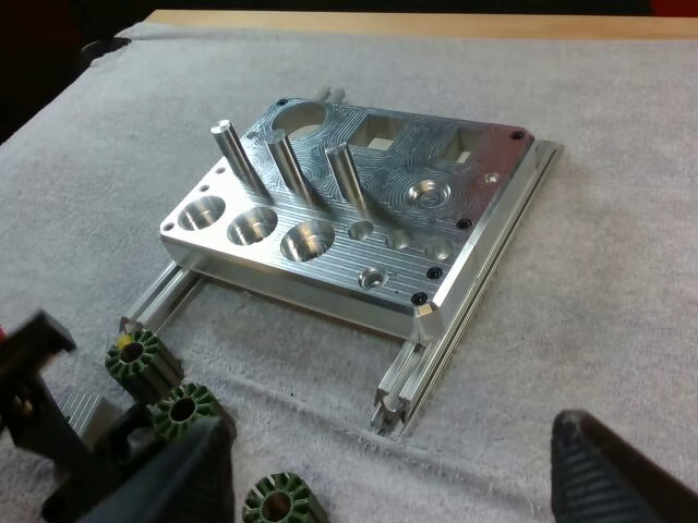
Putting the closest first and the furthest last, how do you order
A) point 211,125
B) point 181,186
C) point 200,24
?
point 181,186, point 211,125, point 200,24

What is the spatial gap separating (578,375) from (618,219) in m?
0.136

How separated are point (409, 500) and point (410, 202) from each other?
0.200 metres

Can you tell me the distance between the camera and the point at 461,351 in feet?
1.446

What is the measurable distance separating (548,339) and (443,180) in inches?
5.20

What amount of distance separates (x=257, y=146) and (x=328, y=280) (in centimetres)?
17.4

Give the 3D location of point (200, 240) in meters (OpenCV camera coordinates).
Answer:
(-0.118, -0.023, 0.497)

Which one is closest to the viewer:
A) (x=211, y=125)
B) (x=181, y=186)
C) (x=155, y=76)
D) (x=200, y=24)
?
(x=181, y=186)

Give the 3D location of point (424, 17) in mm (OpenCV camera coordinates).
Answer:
(75, -284, 747)

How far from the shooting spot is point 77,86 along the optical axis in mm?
837

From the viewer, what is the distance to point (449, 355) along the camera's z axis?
437 mm

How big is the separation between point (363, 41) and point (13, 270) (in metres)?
0.430

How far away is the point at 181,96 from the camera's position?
75.8 centimetres

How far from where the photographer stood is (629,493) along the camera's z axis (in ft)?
0.291

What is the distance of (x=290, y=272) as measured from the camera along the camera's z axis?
1.487 feet

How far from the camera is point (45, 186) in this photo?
2.298ft

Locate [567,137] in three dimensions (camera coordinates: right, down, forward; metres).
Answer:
(0.174, -0.111, 0.553)

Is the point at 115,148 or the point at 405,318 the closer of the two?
the point at 405,318

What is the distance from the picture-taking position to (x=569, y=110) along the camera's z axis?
575 millimetres

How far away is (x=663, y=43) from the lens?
606mm

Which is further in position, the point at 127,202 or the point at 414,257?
the point at 127,202

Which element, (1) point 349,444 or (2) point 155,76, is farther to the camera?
(2) point 155,76

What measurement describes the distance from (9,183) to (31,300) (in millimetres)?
205
